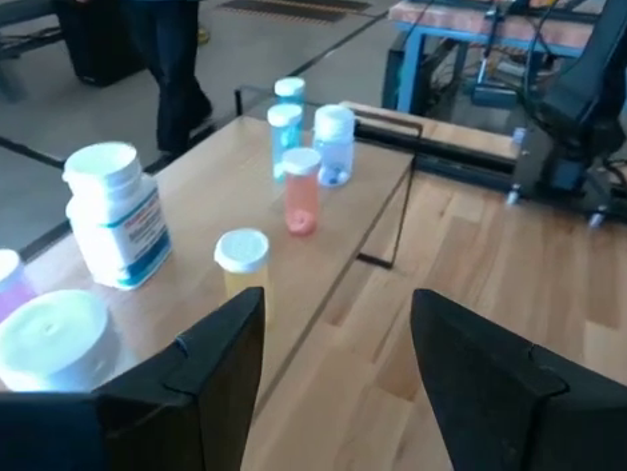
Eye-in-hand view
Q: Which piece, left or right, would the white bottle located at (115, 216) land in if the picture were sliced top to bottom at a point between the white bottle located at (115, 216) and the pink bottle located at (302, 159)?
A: Left.
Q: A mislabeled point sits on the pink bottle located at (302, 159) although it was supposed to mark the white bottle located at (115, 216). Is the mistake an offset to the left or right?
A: Right.
